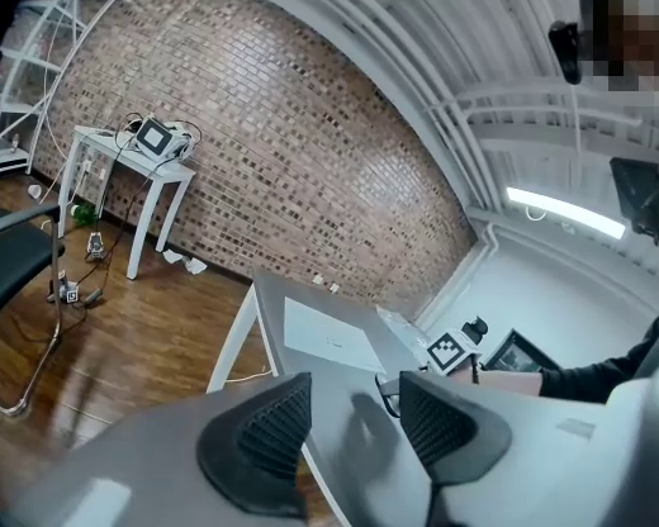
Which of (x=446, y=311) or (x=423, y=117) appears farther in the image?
(x=446, y=311)

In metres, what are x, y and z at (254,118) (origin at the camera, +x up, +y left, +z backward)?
(1.186, 0.638, -1.362)

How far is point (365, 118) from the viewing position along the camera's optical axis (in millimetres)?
1612

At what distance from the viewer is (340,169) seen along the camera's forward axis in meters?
1.758

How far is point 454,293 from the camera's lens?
260.0 cm

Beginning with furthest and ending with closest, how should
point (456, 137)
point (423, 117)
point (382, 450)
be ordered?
1. point (423, 117)
2. point (456, 137)
3. point (382, 450)

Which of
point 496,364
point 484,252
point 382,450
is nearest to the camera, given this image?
point 382,450

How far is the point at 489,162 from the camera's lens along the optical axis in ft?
6.218

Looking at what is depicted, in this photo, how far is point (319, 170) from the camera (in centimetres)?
171.2

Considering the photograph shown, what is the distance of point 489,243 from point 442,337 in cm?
317.5

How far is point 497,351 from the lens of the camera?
192.8cm

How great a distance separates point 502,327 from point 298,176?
3224 mm

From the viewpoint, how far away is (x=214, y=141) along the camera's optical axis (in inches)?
52.80

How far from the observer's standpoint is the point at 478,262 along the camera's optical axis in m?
2.479

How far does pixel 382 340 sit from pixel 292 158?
161.1 cm

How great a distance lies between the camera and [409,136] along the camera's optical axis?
1806 millimetres

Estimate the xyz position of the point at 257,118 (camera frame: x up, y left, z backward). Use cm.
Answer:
(119.0, 60.9, -137.2)

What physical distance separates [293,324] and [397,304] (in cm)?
266.4

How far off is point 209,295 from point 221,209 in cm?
73.4

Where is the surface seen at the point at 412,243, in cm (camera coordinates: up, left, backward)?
(28.2, -110.9, -242.2)

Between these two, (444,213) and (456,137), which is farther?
(444,213)

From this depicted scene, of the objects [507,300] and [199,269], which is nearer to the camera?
[199,269]

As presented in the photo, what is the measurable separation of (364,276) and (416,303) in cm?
129.0
